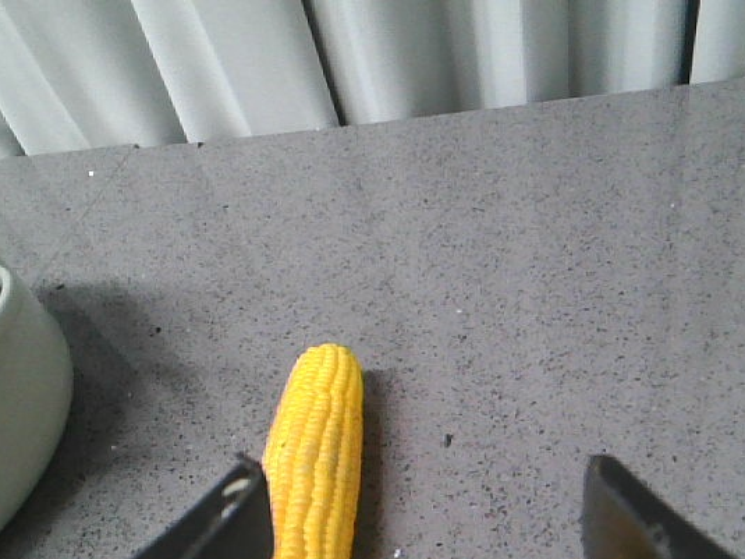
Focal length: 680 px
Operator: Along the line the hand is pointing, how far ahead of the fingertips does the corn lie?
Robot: The remaining forward travel before the fingers are even with the corn is 176 mm.
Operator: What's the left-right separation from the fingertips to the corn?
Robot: The left/right gap between the gripper fingers and the corn measures 48 mm left.
